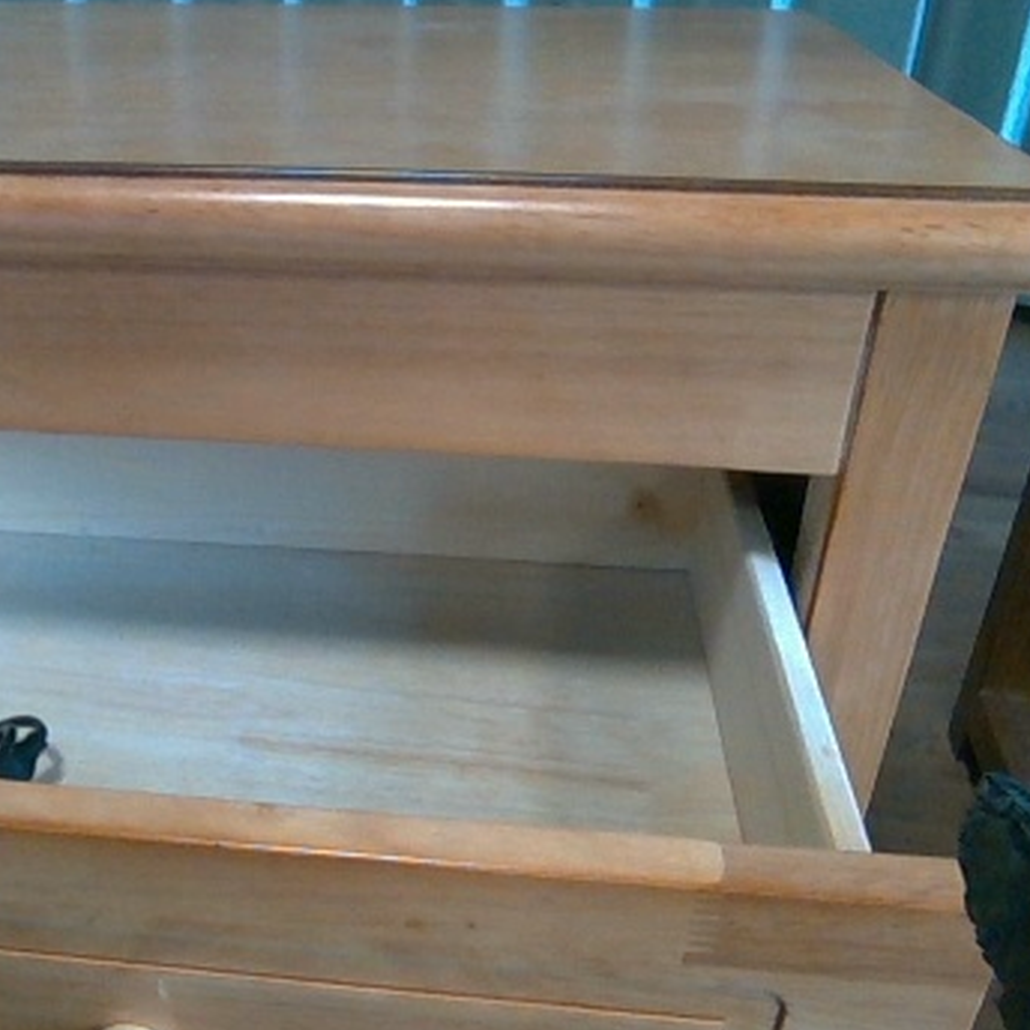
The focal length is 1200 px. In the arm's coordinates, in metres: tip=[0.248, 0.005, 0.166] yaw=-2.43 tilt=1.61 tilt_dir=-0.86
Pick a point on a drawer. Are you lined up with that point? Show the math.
Drawer: pixel (381, 836)
Where the gripper would land, going straight down: below the image
Gap right in the image ≈ -0.006 m
Gap up in the image ≈ 0.109 m
Image right, in the arm's axes = (cos(yaw), sin(yaw)) = (cos(-2.43), sin(-2.43)) = (-0.757, -0.653)
Image up, in the arm's axes = (-sin(yaw), cos(yaw)) = (0.653, -0.757)
Move = gap right × image right + gap up × image up = -0.006 × (-0.757, -0.653) + 0.109 × (0.653, -0.757) = (0.076, -0.079) m
Goal = tip + move = (0.248, 0.005) + (0.076, -0.079) = (0.324, -0.074) m
Distance to move = √(0.076² + (-0.079)²) = 0.110 m
Lined up (within 0.02 m)? 0.110 ≥ 0.02, so no
